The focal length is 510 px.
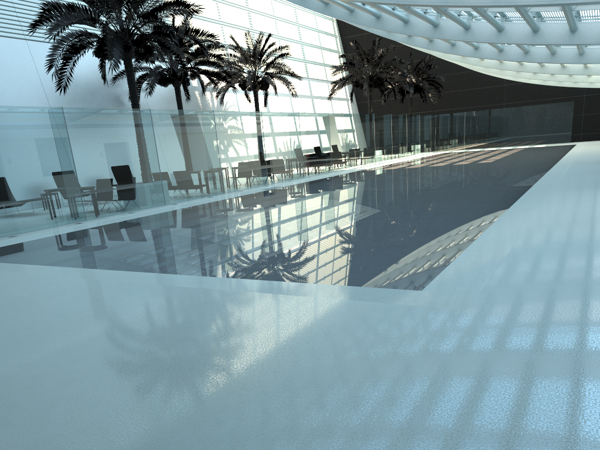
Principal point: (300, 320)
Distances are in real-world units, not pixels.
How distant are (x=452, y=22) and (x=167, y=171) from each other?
31.5 ft

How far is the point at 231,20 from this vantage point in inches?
1135

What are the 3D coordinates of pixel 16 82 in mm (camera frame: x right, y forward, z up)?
(-9869, 17795, 8282)

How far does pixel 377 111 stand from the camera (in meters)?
41.6

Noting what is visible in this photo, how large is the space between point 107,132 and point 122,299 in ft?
31.1

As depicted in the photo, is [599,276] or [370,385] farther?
[599,276]

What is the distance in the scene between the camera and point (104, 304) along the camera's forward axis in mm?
5219

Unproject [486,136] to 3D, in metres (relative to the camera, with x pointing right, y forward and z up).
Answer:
(13.57, 37.13, 13.32)

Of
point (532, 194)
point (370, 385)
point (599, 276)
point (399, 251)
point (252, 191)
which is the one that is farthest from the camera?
point (252, 191)

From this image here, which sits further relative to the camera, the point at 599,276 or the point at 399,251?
the point at 399,251

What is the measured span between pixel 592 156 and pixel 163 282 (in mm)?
20807

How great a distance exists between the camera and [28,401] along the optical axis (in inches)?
126

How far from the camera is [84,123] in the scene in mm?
12491

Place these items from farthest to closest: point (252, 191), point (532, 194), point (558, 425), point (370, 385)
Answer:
point (252, 191), point (532, 194), point (370, 385), point (558, 425)

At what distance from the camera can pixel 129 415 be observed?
2932mm

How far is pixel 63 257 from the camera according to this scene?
832 cm

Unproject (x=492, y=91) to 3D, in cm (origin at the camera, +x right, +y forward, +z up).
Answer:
(1400, 3716, 1665)

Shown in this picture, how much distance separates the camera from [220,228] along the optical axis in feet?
32.7

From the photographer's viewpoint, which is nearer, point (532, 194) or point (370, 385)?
point (370, 385)

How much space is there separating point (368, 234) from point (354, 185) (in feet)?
30.8

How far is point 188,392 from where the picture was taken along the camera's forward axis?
10.3ft

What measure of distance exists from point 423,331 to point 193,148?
13.9m

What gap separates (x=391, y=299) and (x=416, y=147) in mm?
33309
